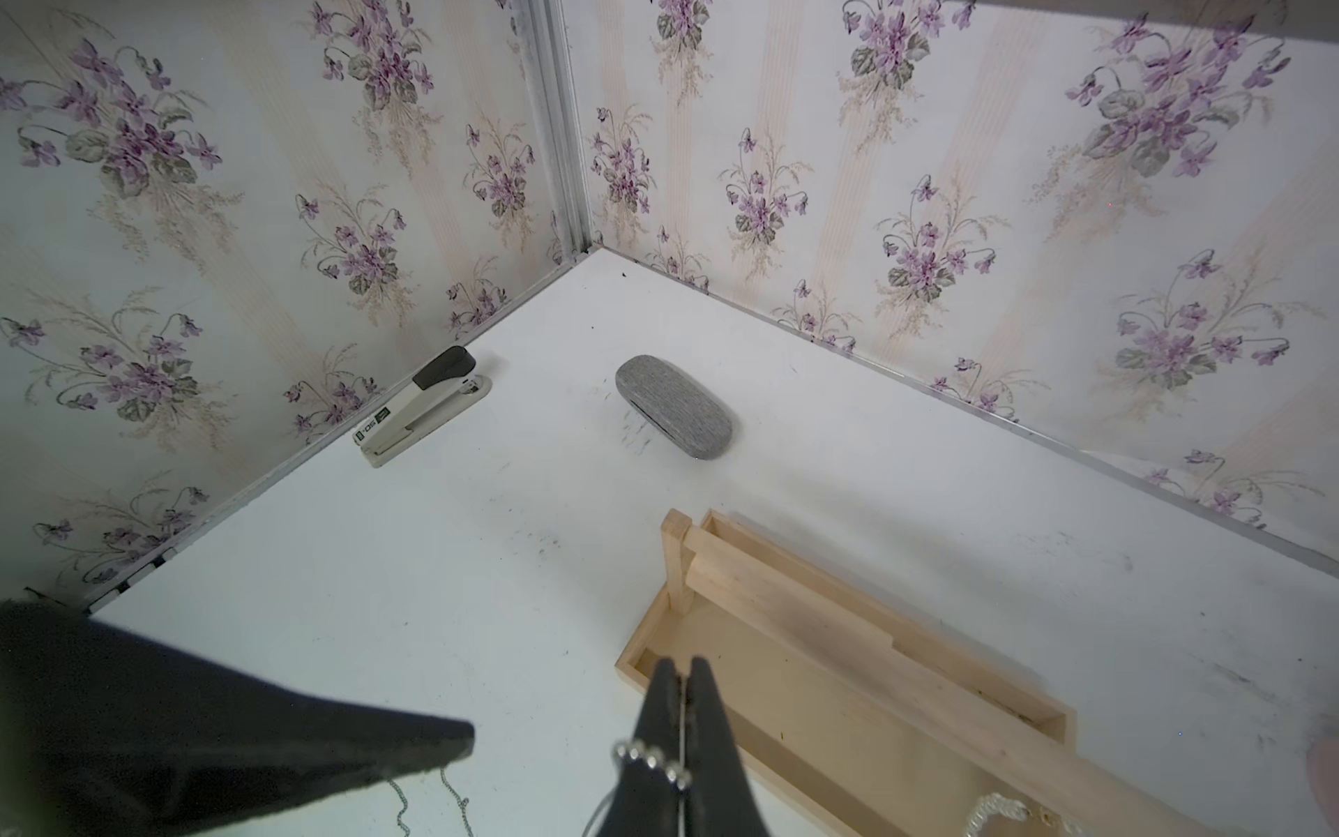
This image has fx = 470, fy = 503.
Question: Give an estimate of the overall length of the grey oval case. [cm] Round it.
Answer: approx. 16 cm

Question: What's the minimum gripper opening that fits around the grey oval case, in cm? Round it.
Answer: approx. 6 cm

